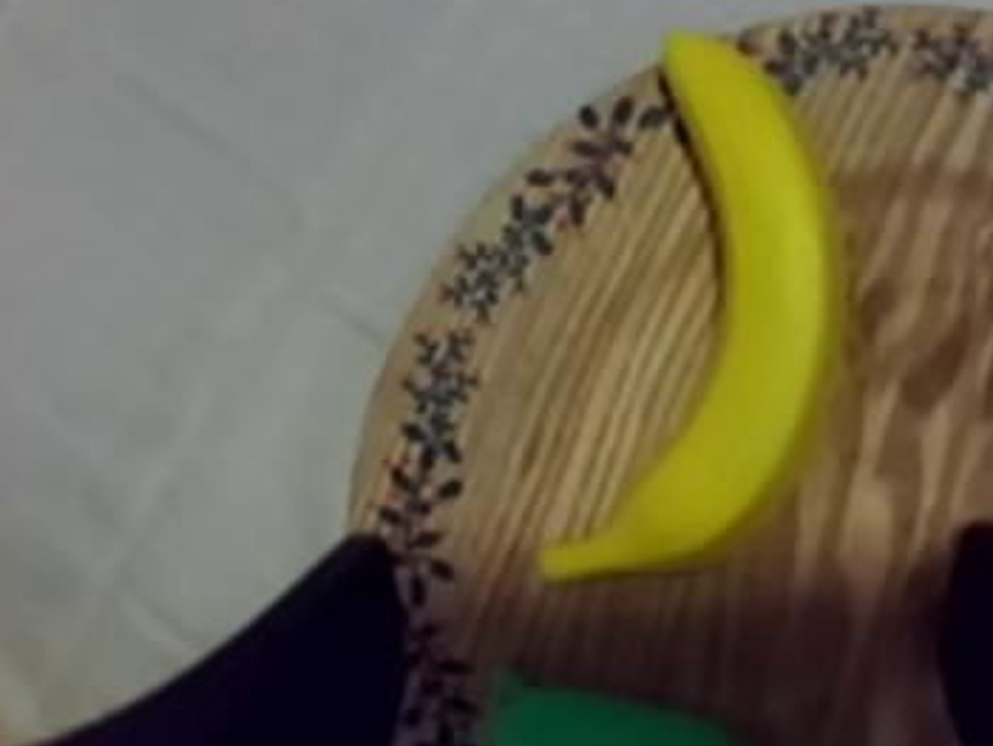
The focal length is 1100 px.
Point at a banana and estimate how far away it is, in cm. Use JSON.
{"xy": [722, 477], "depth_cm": 28.5}
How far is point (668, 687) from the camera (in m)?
0.304
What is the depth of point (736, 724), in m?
0.300
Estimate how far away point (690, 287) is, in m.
0.320
